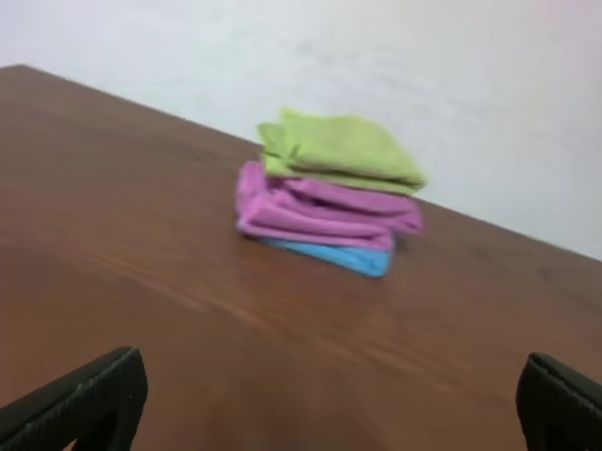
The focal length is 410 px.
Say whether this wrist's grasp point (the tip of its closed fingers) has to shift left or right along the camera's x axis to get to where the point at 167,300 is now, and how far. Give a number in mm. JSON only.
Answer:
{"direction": "left", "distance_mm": 109}

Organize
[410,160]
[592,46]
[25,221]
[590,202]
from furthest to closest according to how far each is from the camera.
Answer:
1. [590,202]
2. [592,46]
3. [410,160]
4. [25,221]

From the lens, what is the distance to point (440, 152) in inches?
24.38

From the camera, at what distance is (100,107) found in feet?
1.971

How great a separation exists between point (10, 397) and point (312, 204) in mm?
262

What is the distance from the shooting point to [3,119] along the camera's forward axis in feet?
1.636

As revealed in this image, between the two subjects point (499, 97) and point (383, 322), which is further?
point (499, 97)

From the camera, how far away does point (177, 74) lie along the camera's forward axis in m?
0.655

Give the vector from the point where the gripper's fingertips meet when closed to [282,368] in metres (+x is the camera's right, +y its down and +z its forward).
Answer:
(-0.018, 0.071, 0.202)

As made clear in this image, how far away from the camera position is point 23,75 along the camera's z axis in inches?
24.53

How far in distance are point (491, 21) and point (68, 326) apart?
59.7 cm

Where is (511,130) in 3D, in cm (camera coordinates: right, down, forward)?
(31.3, -14.1, 58.5)

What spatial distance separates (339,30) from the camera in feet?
1.907

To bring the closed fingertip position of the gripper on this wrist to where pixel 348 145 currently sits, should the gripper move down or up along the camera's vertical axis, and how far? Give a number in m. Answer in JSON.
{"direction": "up", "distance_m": 0.116}

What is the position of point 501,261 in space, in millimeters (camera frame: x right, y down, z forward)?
(264, 47, 520)

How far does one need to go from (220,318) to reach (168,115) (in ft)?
1.382

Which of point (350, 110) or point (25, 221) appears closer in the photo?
point (25, 221)

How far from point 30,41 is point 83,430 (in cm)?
79.3

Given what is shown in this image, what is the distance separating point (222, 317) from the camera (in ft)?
1.064

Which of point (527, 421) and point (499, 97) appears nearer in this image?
point (527, 421)

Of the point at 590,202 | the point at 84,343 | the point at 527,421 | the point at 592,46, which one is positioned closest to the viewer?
the point at 527,421

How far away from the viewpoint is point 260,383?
28.3 centimetres

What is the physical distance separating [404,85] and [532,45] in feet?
0.587

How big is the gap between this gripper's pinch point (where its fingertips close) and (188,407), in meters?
0.195

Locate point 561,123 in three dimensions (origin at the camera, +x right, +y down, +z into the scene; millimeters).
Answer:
(379, -149, 566)

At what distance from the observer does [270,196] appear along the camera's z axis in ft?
1.301

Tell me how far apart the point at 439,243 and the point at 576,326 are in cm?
17.8
